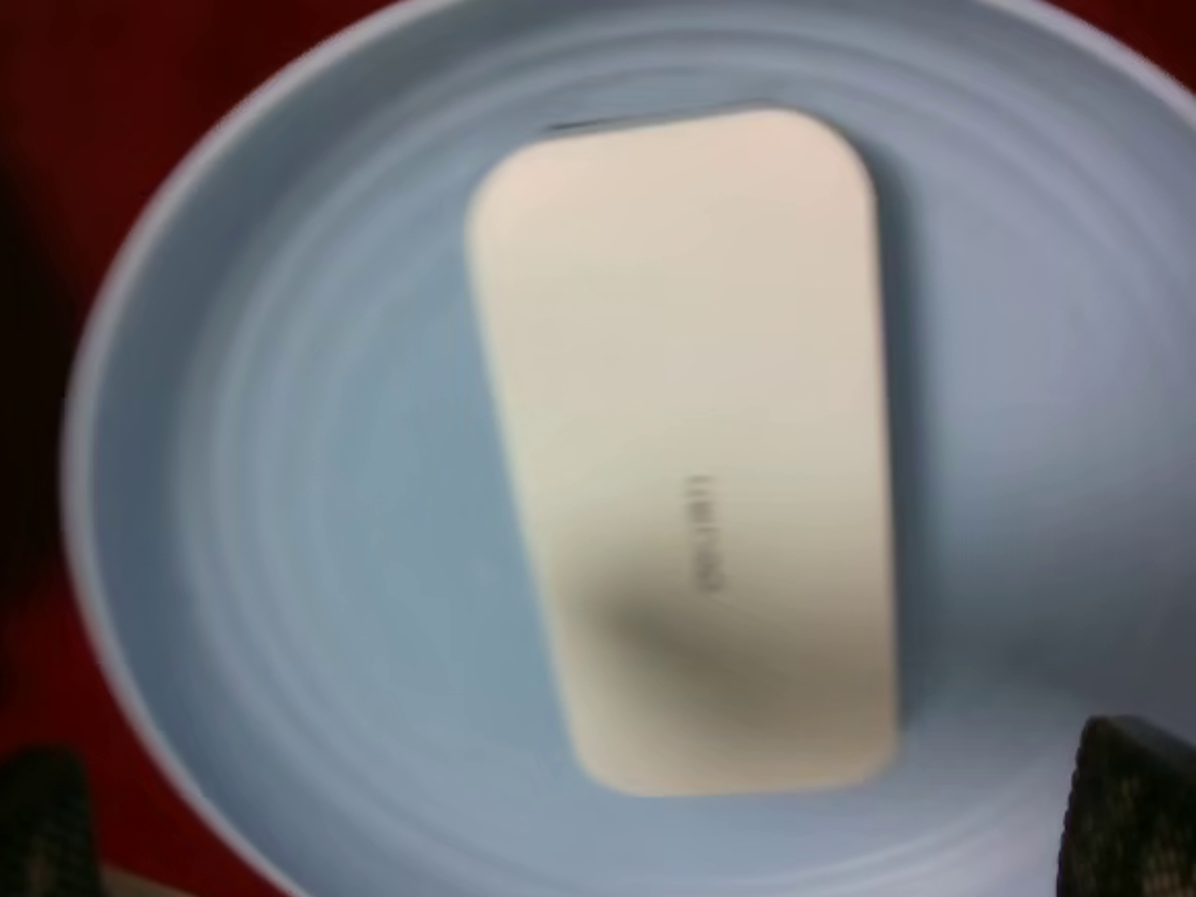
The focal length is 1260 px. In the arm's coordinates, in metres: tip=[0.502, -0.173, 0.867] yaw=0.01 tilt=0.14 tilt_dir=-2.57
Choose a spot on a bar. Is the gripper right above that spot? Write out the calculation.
Bar: at (695, 448)
Going straight down, the gripper lands at: (601, 416)
Gap right in the picture ≈ 0.016 m
Gap up in the picture ≈ -0.005 m
Picture right, in the arm's axes = (cos(yaw), sin(yaw)) = (cos(0.01), sin(0.01)) = (1.000, 0.010)
Picture up, in the arm's axes = (-sin(yaw), cos(yaw)) = (-0.010, 1.000)
Move = gap right × picture right + gap up × picture up = 0.016 × (1.000, 0.010) + (-0.005) × (-0.010, 1.000) = (0.016, -0.005) m
New position = tip + move = (0.502, -0.173) + (0.016, -0.005) = (0.518, -0.178) m
Distance to move = √(0.016² + (-0.005)²) = 0.017 m
Lined up (within 0.02 m)? 0.017 < 0.02, so yes
